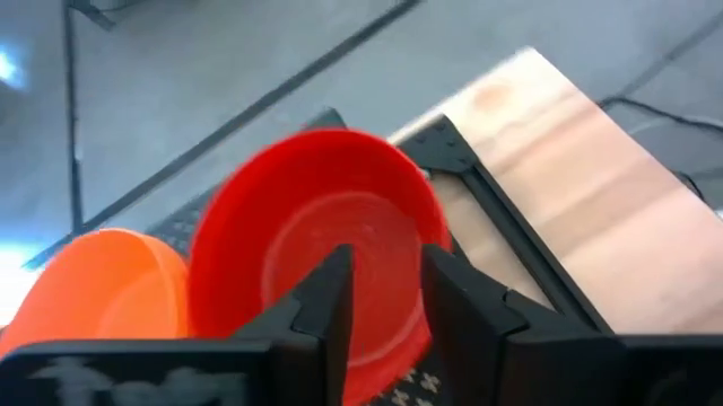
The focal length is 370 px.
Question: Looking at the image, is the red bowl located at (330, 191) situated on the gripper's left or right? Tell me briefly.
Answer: left

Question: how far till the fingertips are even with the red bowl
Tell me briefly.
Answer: Roughly 96 millimeters ahead of the tips.

